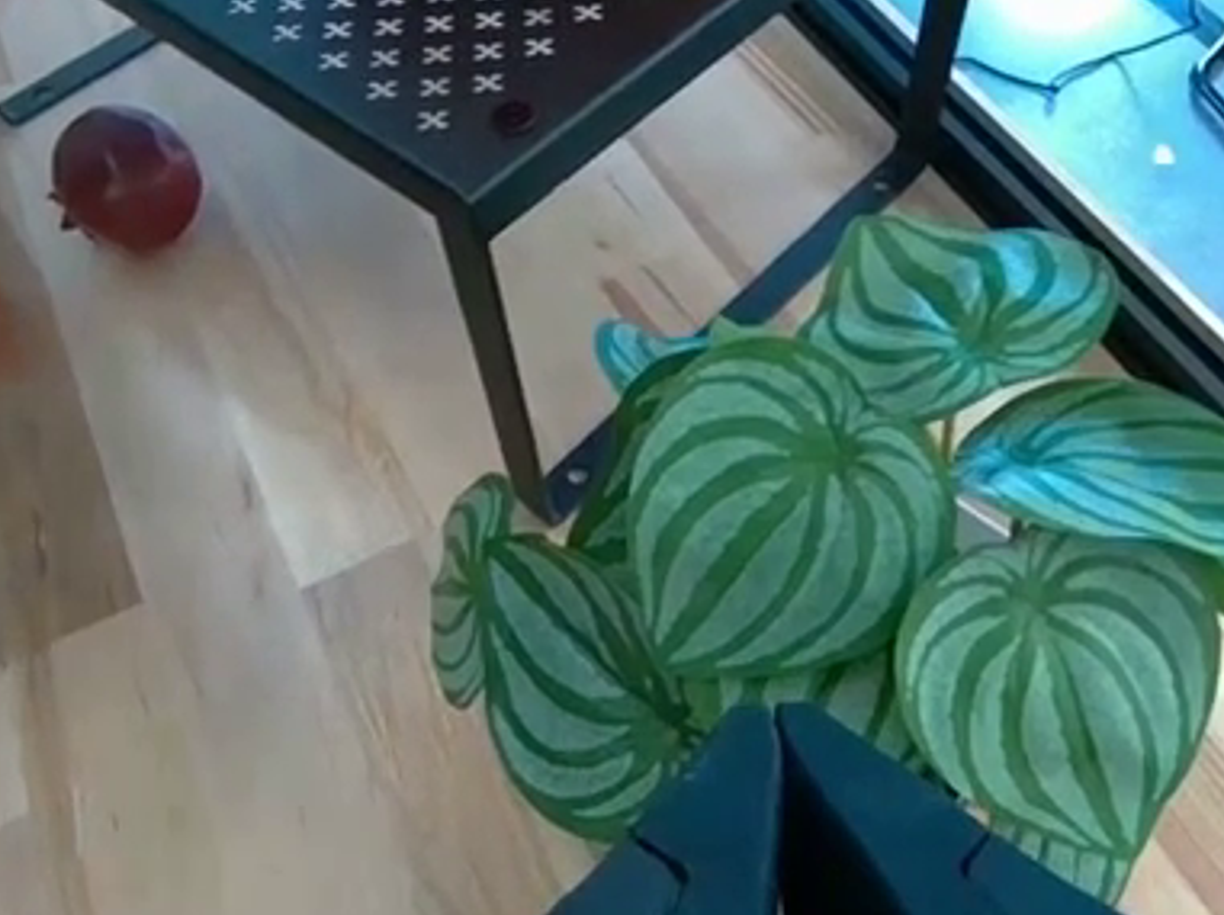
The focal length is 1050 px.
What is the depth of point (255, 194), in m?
0.406
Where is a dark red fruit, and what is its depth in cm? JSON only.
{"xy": [130, 181], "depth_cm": 36.5}
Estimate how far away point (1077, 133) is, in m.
1.668
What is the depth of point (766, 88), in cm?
43.3
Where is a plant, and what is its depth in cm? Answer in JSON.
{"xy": [756, 579], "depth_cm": 18.0}
